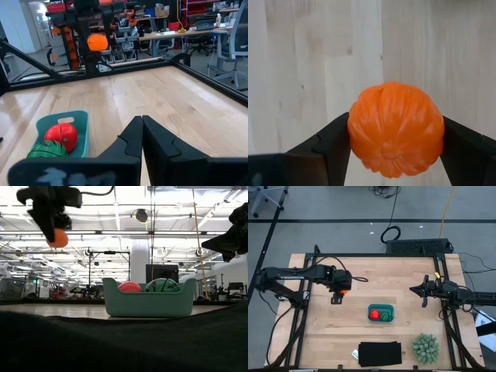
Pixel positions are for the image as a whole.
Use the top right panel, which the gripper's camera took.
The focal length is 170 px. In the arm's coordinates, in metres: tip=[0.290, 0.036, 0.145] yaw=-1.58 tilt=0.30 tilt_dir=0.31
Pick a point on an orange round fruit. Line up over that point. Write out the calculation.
Orange round fruit: pixel (394, 130)
Going straight down, the gripper lands at: (396, 122)
Error right in the image: about 0.000 m
Error up in the image: about 0.006 m (measured in the arm's xy plane; from this camera angle, the point appears below the landing spot)
Image right, in the arm's axes = (cos(yaw), sin(yaw)) = (cos(-1.58), sin(-1.58)) = (-0.009, -1.000)
Image up, in the arm's axes = (-sin(yaw), cos(yaw)) = (1.000, -0.009)
Move = error right * image right + error up * image up = 0.000 * (-0.009, -1.000) + 0.006 * (1.000, -0.009) = (0.006, 0.000) m
New position = tip + move = (0.290, 0.036) + (0.006, 0.000) = (0.296, 0.036) m
Length of the move = sqrt(0.006^2 + 0.000^2) = 0.006 m
Lined up before the move (within 0.02 m)? 0.006 < 0.02, so yes
